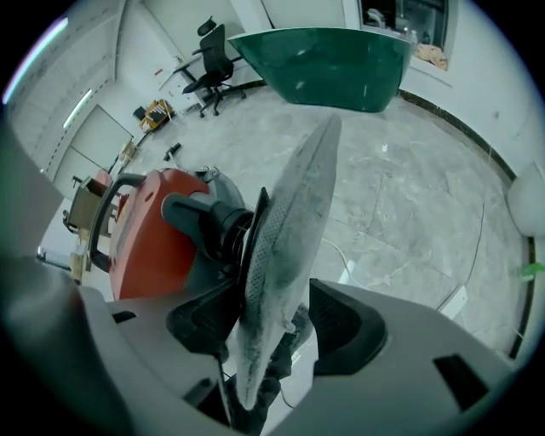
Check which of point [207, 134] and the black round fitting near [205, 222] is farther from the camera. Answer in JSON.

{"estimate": "point [207, 134]"}

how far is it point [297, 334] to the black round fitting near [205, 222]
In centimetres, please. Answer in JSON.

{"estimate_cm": 44.1}

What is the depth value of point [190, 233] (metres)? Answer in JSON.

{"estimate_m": 0.110}

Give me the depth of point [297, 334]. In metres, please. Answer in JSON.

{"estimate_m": 0.324}

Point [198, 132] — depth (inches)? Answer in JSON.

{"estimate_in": 45.3}

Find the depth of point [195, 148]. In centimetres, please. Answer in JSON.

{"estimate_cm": 101.0}

